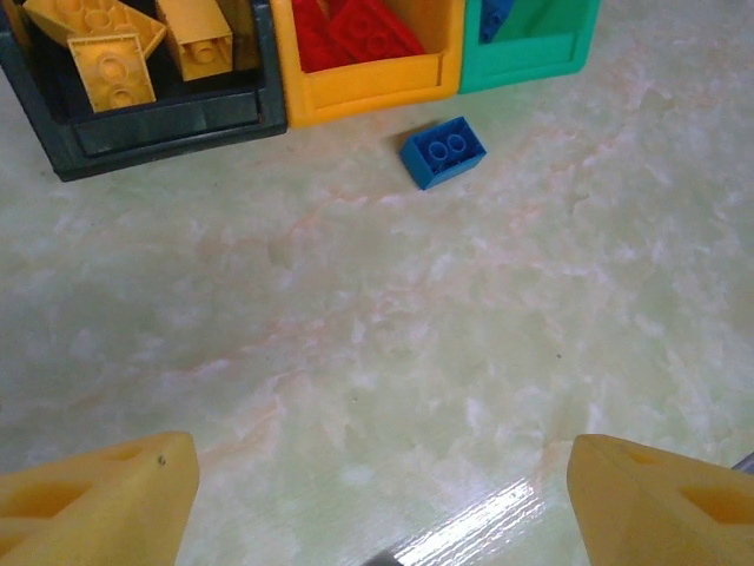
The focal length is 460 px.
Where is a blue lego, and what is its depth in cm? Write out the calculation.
Location: (445, 150)
Endpoints: (408, 168), (474, 135)
Span in pixels = sqrt((474 - 408)**2 + (168 - 135)**2) = 74 px
Actual span ~ 5.2 cm
Distance from the camera = focal length * actual span / span in pixels = 460 * 5.2 / 74 = 32.3 cm
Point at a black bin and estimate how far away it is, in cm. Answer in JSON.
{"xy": [233, 106], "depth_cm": 24.9}
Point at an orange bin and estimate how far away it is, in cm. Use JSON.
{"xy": [336, 93], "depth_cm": 27.2}
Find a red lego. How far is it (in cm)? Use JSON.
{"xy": [370, 32], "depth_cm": 29.4}
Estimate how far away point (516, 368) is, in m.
0.297
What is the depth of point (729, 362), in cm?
35.0
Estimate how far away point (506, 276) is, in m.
0.315
